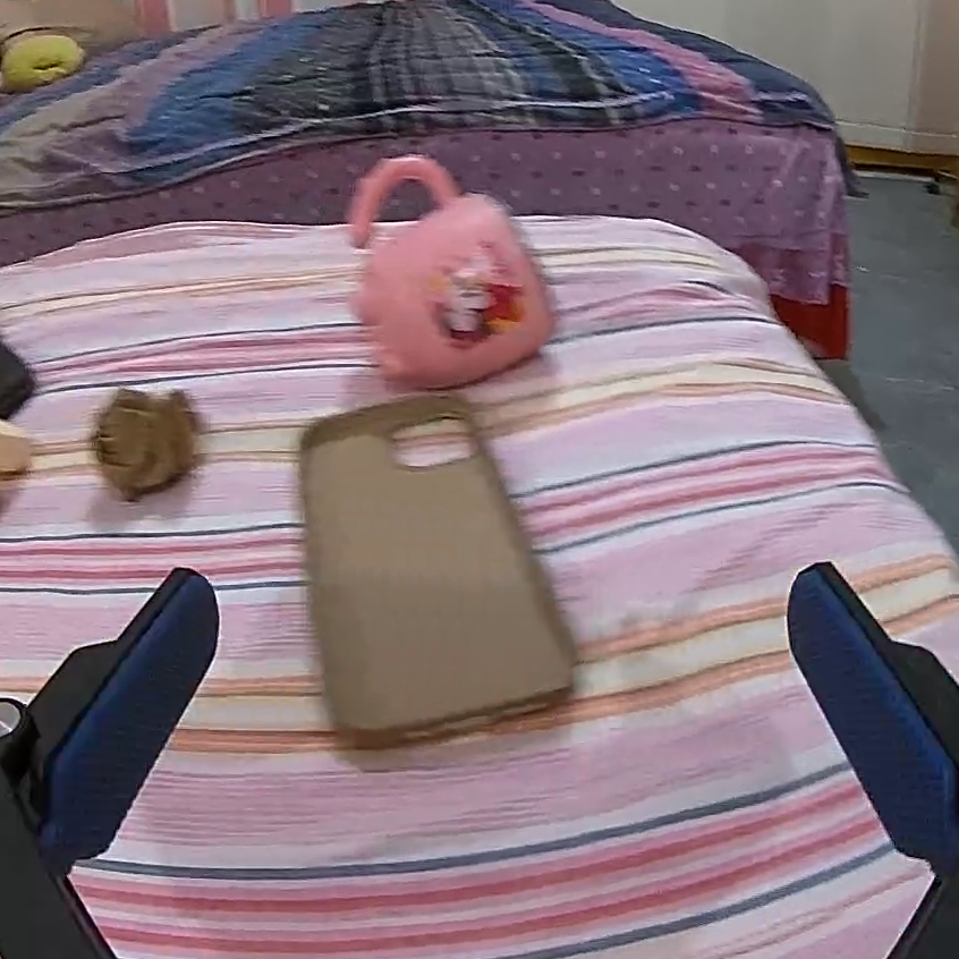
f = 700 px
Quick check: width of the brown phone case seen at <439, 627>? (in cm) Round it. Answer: My estimate is 8 cm.
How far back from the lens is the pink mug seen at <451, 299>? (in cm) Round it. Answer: That's 28 cm.
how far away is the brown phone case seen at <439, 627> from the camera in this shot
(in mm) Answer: Around 207 mm.
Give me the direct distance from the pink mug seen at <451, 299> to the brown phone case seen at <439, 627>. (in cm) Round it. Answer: Around 13 cm, point to point.
